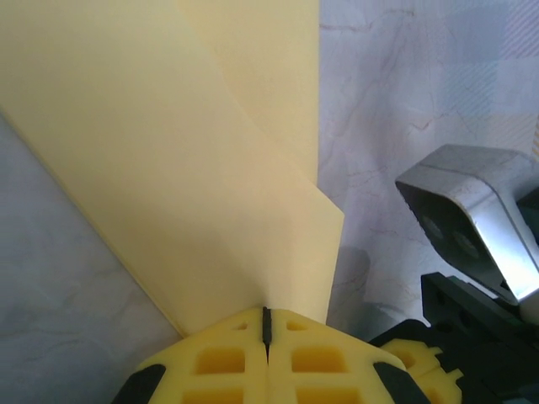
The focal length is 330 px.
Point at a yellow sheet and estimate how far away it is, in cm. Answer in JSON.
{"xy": [113, 92], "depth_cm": 5.7}
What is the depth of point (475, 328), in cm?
12.2
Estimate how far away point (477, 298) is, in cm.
13.0
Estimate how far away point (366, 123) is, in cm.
12.2
